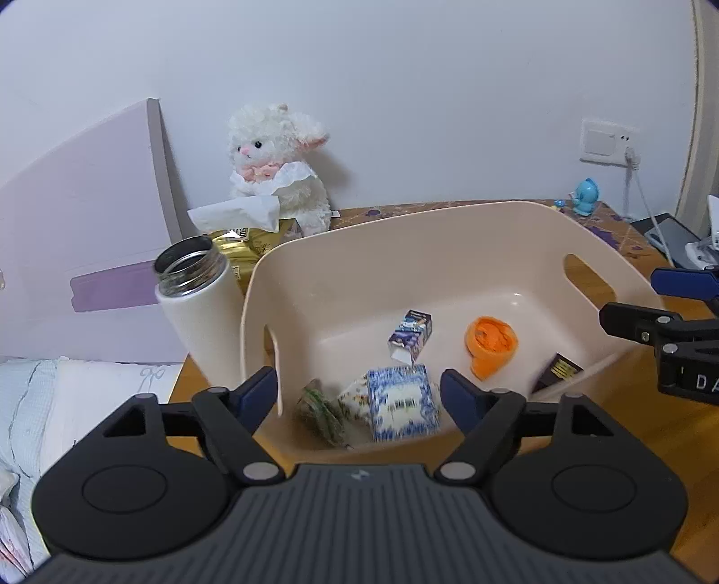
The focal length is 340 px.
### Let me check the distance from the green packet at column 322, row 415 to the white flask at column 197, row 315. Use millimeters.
My estimate is 116 millimeters.

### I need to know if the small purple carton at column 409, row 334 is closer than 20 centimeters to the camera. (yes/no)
no

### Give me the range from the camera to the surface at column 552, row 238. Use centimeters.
Close to 29.3 centimeters.

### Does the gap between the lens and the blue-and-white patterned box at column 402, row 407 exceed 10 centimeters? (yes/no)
yes

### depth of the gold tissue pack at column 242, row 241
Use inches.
Around 15.9 inches.

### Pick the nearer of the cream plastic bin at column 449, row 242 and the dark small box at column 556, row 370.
Should be the dark small box.

